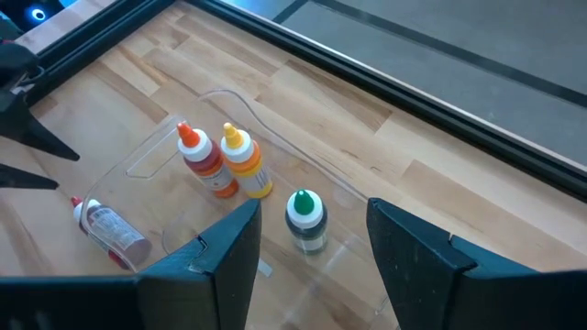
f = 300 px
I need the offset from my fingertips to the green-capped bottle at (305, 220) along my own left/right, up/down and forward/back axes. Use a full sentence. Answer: The fingertips will meet the green-capped bottle at (305, 220) after a gripper-frame move of 0.001 metres to the left, 0.061 metres down and 0.097 metres forward.
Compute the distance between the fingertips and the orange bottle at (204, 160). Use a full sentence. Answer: The orange bottle at (204, 160) sits 0.192 metres from the gripper's fingertips.
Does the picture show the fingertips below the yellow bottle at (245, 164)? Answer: Yes.
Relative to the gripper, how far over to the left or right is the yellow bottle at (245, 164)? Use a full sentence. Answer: The lateral move that lines the hand up with the yellow bottle at (245, 164) is 0.054 metres to the left.
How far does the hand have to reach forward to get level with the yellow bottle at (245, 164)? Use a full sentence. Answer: Along the gripper's pointing direction, the yellow bottle at (245, 164) lies ahead of the fingertips by 0.158 metres.
